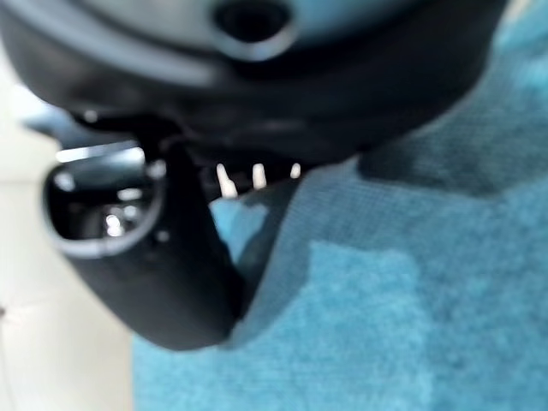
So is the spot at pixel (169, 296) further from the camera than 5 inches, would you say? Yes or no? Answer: no
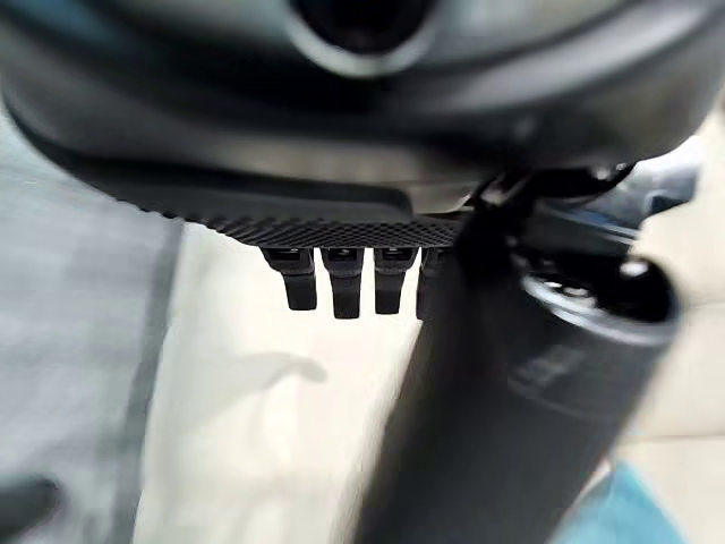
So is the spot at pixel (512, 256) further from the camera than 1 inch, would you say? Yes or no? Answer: yes
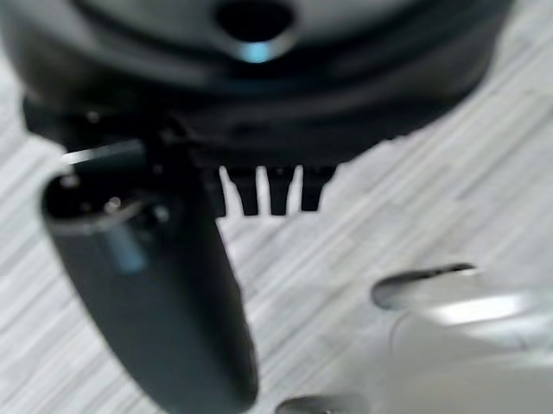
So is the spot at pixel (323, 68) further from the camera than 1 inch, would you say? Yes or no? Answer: yes
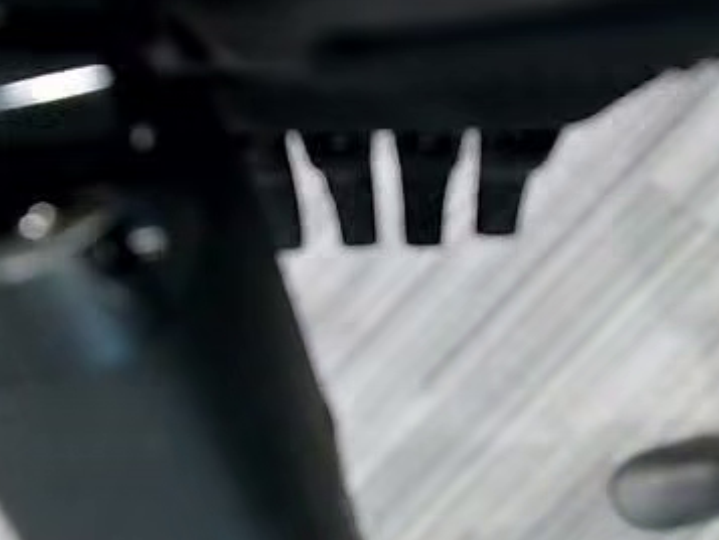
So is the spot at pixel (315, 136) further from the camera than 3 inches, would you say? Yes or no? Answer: yes
